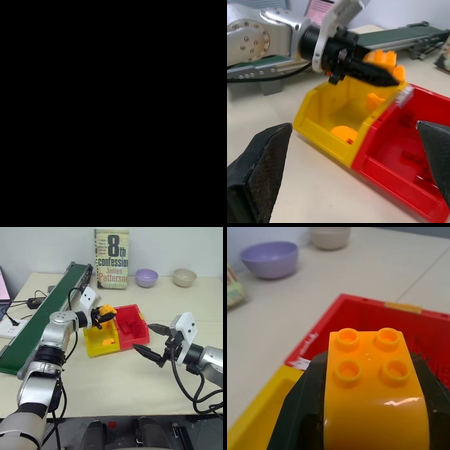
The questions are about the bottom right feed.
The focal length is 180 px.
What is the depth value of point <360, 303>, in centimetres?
22.2

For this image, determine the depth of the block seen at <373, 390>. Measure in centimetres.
5.9

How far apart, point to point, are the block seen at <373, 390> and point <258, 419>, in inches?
4.7

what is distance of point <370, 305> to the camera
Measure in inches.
8.6

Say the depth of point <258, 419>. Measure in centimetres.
14.3

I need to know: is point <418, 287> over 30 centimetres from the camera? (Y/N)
Y

